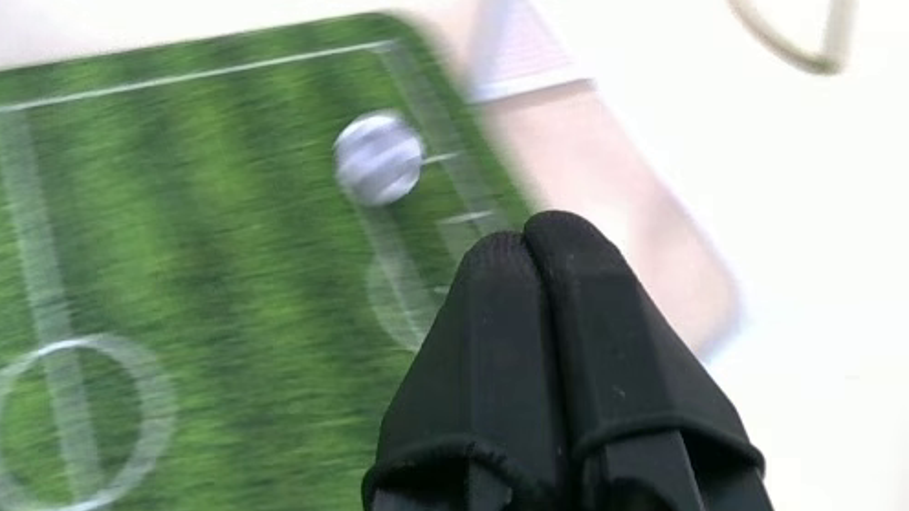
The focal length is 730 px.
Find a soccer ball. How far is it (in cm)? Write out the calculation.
Position in the image: (380, 149)
Opposite edges: (345, 191), (410, 127)
Size in pixels = √((410 - 345)² + (191 - 127)²) = 91 px
Actual size ≈ 2.5 cm
Depth = focal length · actual size / size in pixels = 730 · 2.5 / 91 = 20.1 cm
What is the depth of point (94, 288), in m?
0.167
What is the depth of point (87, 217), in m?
0.177
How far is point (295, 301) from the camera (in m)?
0.175
